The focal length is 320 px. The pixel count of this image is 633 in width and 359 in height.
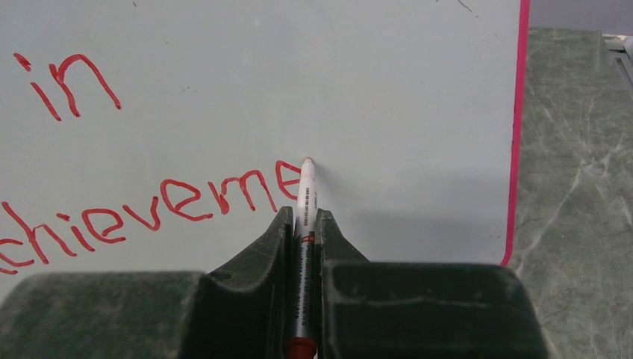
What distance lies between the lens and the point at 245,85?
181 millimetres

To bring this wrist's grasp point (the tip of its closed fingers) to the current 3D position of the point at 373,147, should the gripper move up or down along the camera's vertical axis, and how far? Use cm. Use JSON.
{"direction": "up", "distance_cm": 3.8}

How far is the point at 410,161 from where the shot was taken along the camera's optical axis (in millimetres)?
214

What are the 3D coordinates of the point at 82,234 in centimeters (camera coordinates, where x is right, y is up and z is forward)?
(-14.9, -3.5, 19.9)

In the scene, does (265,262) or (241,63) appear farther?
(241,63)

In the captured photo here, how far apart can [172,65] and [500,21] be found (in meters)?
0.188

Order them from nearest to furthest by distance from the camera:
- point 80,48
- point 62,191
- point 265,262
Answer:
1. point 265,262
2. point 80,48
3. point 62,191

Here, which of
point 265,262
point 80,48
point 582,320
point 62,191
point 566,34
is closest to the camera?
point 265,262

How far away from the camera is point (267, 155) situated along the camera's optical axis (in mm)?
198

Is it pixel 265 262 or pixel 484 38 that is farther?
pixel 484 38

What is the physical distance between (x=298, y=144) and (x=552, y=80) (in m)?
0.406

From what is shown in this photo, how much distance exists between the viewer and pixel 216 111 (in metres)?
0.184

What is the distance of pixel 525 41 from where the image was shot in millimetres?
195

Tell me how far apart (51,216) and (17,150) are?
0.137ft

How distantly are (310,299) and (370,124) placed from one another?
0.129 meters

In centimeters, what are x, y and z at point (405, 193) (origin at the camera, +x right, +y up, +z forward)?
(5.7, -1.0, 22.3)

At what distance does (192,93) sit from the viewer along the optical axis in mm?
179

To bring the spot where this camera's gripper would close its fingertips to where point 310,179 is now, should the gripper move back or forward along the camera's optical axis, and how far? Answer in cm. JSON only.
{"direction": "forward", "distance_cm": 3.6}

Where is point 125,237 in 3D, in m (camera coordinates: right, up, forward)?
(-0.126, -0.038, 0.204)

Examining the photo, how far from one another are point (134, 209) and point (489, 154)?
234 mm

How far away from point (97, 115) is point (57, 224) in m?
0.075

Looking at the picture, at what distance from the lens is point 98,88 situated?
0.559 ft

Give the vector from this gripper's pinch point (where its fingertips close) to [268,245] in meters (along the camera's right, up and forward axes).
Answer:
(-0.011, -0.003, -0.047)

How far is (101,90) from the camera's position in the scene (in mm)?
171

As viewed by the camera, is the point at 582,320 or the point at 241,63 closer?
the point at 241,63

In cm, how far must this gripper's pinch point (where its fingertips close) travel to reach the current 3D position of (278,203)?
6.7

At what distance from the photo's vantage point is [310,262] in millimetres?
110
